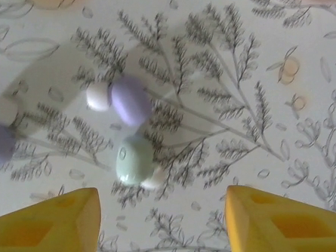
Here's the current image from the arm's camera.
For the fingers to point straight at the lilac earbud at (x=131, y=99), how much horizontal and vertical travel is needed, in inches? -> 0.5 in left; 0.7 in up
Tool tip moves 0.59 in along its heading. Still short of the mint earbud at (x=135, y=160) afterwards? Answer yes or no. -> yes
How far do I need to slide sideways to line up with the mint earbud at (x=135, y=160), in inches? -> 0.5 in left
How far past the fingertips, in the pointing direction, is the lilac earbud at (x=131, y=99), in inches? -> 1.5 in
